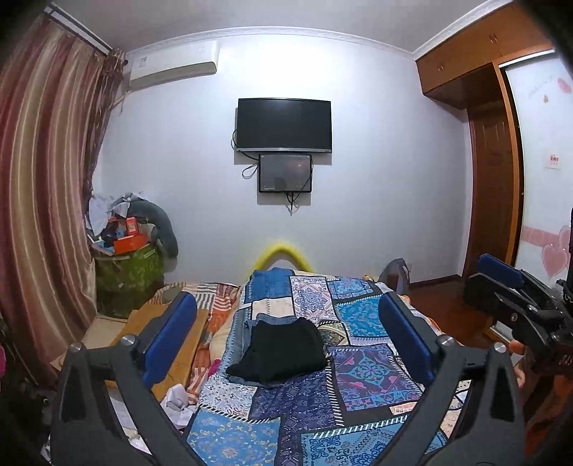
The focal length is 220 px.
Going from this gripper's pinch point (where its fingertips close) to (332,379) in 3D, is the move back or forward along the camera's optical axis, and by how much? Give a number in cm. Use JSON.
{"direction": "forward", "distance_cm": 28.4}

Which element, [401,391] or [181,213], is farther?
[181,213]

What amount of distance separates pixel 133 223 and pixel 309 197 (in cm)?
136.4

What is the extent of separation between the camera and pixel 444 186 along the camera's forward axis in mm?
1852

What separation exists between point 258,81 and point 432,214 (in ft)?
6.76

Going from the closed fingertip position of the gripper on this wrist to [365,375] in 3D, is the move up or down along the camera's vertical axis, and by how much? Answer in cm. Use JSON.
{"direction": "down", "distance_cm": 31.2}

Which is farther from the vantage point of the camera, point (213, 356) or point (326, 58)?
point (326, 58)

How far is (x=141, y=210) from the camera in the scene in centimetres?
139.1

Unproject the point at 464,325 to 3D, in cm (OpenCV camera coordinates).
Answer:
(146.6, 77.8, 125.5)

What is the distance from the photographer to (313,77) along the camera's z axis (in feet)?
5.04

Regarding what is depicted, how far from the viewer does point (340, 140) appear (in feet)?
5.48

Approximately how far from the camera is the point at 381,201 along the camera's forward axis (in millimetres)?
1807

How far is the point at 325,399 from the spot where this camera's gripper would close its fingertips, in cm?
38.8

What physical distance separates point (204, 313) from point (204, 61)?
1818 mm

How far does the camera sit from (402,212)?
6.074 ft

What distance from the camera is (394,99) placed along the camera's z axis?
1631 millimetres

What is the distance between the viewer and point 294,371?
1.519ft

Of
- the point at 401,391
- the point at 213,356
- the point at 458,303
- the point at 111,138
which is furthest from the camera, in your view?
the point at 458,303

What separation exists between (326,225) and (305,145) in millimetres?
664

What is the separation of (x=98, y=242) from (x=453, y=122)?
3.56 m

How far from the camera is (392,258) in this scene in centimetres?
193.6

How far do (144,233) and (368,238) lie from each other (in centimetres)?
185.1

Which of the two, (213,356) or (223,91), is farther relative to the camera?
(223,91)

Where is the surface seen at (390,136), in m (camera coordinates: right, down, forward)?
(0.935, -0.866, 1.699)

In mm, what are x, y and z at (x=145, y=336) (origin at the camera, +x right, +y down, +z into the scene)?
(-57, 42, 67)

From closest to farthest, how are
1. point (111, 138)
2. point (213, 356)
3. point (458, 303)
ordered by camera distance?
1. point (213, 356)
2. point (111, 138)
3. point (458, 303)

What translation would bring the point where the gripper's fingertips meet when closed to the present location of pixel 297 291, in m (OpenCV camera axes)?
(0.041, 0.221, 0.783)
